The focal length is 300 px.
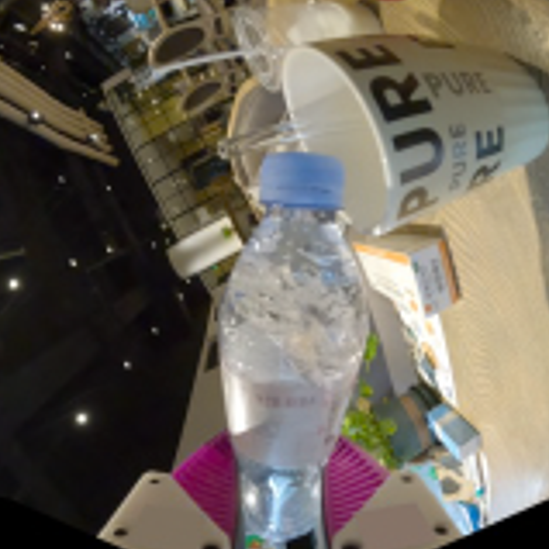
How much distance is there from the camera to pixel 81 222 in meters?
3.729

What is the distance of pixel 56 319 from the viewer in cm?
262.0

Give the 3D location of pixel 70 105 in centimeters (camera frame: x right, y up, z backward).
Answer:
(-366.2, 324.2, -376.3)

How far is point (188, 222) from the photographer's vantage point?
6.052 metres

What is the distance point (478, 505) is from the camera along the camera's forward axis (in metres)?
0.339

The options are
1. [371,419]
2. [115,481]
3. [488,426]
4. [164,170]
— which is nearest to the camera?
[488,426]

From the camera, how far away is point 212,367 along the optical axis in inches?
146.44

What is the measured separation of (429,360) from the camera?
17.30 inches

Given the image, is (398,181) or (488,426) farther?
(488,426)

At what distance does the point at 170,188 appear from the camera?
5883 millimetres

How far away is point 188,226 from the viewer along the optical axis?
607.2cm

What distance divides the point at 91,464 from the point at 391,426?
2903mm

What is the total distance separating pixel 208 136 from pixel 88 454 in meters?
5.772

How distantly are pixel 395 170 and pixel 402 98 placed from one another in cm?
2.5

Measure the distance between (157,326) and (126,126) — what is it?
436.2 cm

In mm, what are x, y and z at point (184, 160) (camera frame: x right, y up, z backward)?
(-1844, 2401, -5755)

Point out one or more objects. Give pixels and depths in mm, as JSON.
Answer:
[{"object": "paper cup", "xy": [412, 143], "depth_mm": 80}]

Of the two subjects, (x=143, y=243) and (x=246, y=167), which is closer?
(x=246, y=167)
